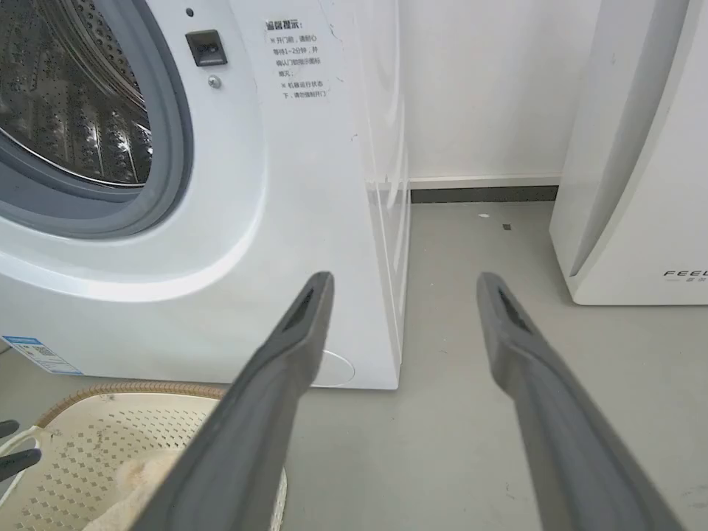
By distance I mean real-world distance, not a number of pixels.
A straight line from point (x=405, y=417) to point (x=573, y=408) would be 50.9 cm long.
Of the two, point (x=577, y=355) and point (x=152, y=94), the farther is point (x=577, y=355).
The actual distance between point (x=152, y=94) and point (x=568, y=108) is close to 72.8 cm.
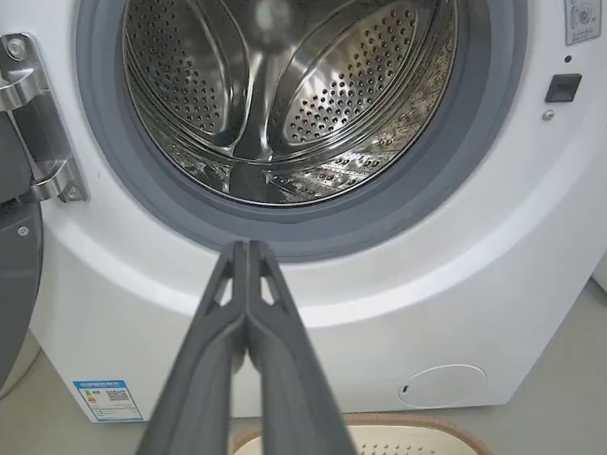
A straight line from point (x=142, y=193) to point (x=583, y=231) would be 41.5 cm long.
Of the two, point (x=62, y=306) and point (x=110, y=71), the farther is point (x=62, y=306).
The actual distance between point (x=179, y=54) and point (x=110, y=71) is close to 38.6 cm.
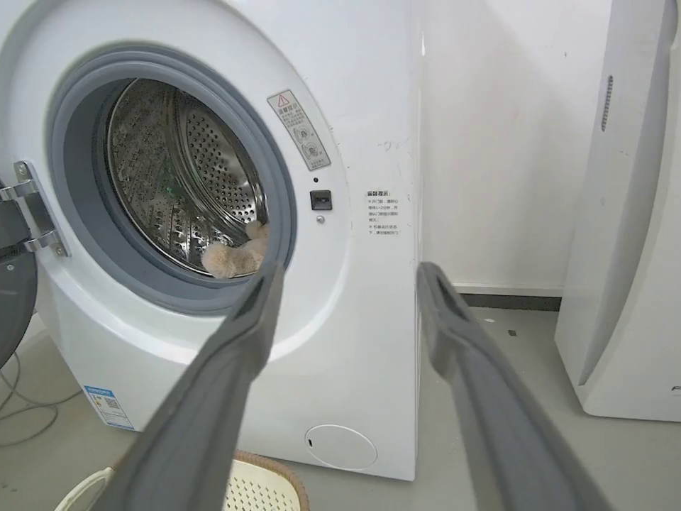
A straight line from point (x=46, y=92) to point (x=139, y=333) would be 35.3 cm long.
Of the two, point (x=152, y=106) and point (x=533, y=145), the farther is point (x=533, y=145).
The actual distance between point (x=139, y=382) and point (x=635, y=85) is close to 86.2 cm.
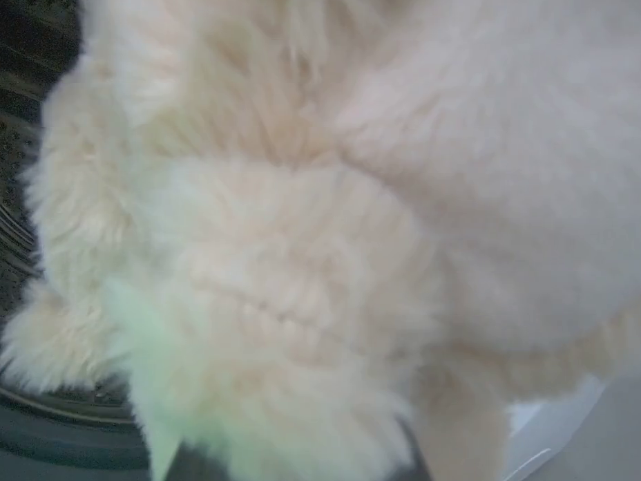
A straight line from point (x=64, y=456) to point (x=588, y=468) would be 62.4 cm long.
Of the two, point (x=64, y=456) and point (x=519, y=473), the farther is point (x=519, y=473).
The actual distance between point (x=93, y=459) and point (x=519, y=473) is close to 43.1 cm.
